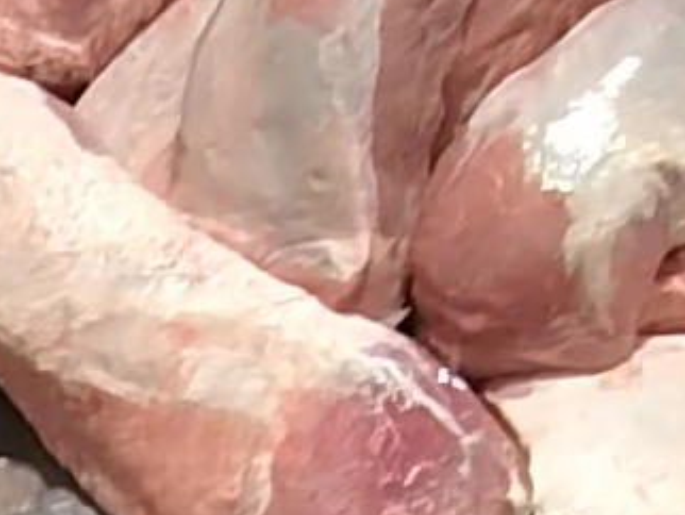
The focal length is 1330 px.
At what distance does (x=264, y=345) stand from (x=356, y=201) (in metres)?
0.08

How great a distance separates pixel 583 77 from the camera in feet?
2.12

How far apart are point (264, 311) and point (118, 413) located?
0.286 feet

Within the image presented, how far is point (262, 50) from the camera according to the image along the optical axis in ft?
2.16

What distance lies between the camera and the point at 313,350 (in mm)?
616

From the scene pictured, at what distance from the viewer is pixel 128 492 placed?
0.63 metres

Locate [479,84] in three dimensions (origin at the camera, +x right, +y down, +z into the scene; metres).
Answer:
(0.070, -0.088, 0.676)

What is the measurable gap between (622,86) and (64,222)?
0.28 m

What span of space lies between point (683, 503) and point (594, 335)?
0.09 metres

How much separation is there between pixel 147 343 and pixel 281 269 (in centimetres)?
7.6

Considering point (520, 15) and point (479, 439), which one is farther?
point (520, 15)

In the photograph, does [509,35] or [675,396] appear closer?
[675,396]

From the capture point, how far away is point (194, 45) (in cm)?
71.6

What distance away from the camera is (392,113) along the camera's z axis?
0.64 m

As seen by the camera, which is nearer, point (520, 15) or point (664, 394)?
point (664, 394)

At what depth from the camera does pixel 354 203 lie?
0.64m

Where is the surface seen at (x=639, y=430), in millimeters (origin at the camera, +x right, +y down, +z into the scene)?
(132, 77, 596)

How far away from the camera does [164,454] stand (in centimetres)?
61.4

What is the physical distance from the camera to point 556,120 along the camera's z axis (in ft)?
2.08

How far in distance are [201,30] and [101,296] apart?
0.17 m

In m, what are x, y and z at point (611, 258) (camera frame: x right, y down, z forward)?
(0.122, 0.000, 0.605)
